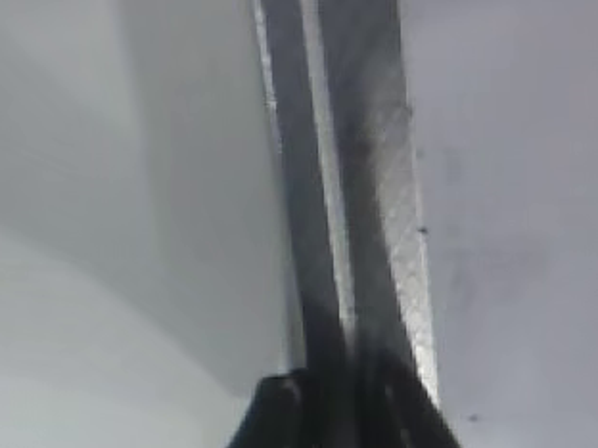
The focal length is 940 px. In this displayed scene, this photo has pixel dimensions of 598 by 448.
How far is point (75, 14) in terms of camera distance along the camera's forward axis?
0.117 meters

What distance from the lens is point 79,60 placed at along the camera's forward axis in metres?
0.119

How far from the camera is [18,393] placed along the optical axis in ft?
0.450

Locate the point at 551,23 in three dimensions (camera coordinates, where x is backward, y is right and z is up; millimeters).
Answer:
(-123, 33, 26)

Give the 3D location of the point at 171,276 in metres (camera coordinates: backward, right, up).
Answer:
(-0.132, -0.018, -0.007)

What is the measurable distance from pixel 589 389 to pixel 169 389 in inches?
2.53

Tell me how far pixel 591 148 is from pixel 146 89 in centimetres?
6.2

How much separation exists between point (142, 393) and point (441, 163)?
5.4 cm

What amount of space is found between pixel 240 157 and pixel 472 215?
0.111 ft

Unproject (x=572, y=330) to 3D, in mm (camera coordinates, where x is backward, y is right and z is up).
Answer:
(-142, 41, -16)

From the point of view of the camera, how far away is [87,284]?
0.131 meters

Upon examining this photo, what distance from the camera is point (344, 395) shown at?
0.446 feet

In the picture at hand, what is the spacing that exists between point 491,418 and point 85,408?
61 millimetres

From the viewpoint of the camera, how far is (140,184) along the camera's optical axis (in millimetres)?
126

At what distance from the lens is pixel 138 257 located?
0.130 meters

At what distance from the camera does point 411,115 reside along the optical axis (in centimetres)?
12.6

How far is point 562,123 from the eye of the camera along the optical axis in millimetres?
129
